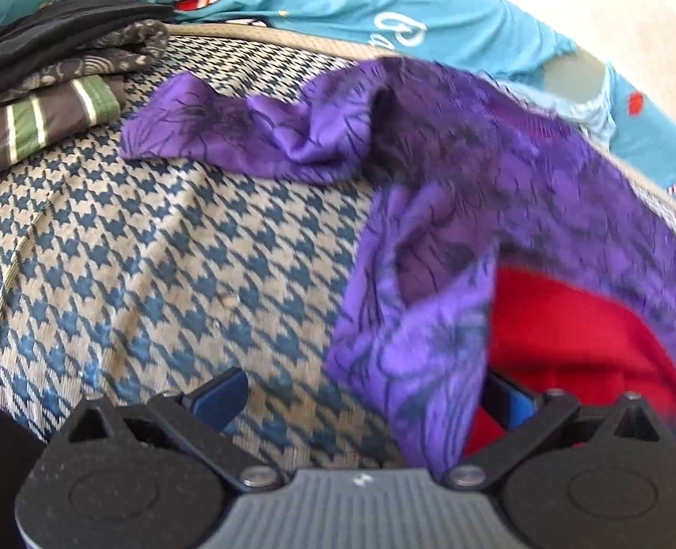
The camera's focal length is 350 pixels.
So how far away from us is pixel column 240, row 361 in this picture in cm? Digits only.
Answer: 16.3
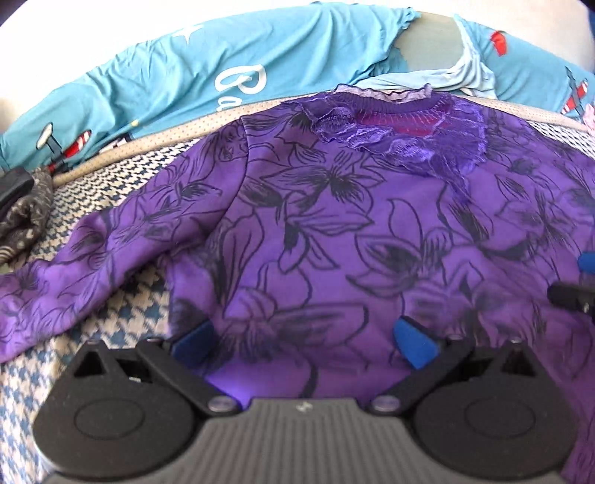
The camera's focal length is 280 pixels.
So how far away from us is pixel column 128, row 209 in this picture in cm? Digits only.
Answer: 22.2
